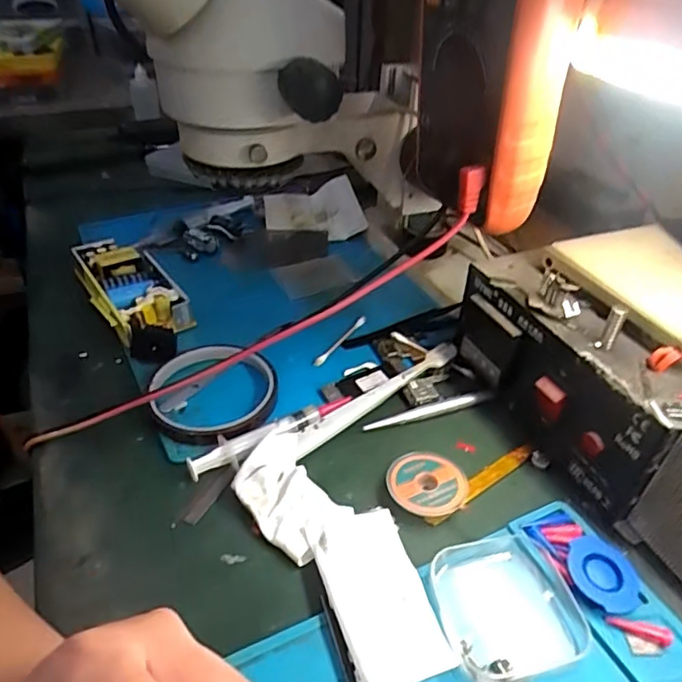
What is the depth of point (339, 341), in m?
0.434
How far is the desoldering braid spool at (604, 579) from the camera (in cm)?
28.0
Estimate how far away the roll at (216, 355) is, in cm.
37.4
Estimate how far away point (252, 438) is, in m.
0.344
